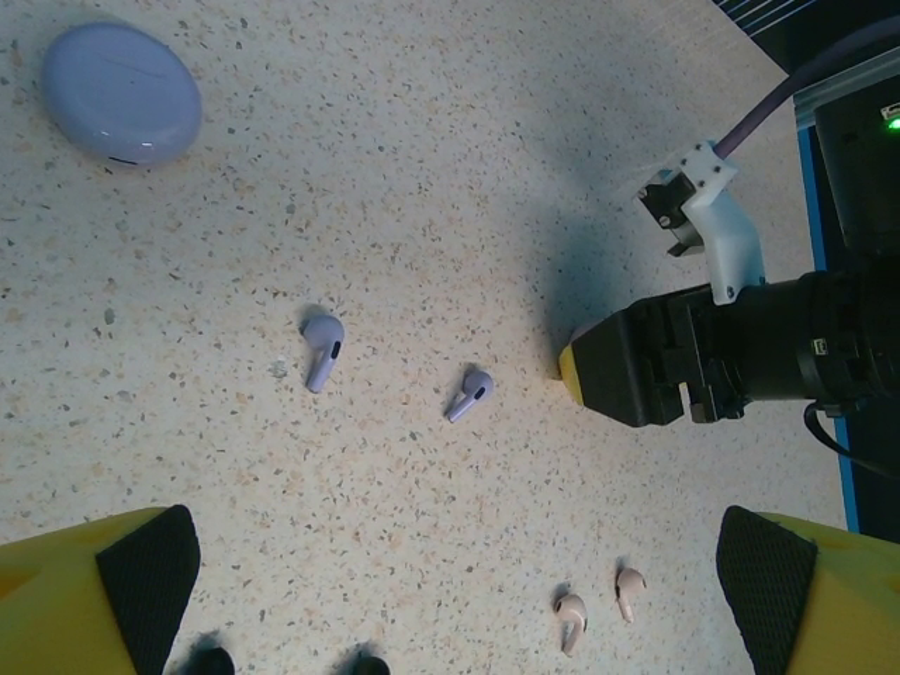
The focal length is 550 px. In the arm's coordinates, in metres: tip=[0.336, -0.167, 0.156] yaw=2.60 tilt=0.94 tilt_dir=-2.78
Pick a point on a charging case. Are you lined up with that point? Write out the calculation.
Charging case: pixel (120, 94)
Where the gripper would land, going straight down: (207, 490)
Error right in the image: about -0.048 m
Error up in the image: about 0.134 m
Image right, in the arm's axes = (cos(yaw), sin(yaw)) = (cos(2.60), sin(2.60)) = (-0.857, 0.516)
Image up, in the arm's axes = (-sin(yaw), cos(yaw)) = (-0.516, -0.857)
Move = error right * image right + error up * image up = -0.048 * (-0.857, 0.516) + 0.134 * (-0.516, -0.857) = (-0.028, -0.140) m
New position = tip + move = (0.336, -0.167) + (-0.028, -0.140) = (0.308, -0.307) m
Distance to move = sqrt((-0.028)^2 + (-0.140)^2) = 0.143 m
Lined up (within 0.02 m)? 0.143 >= 0.02, so no
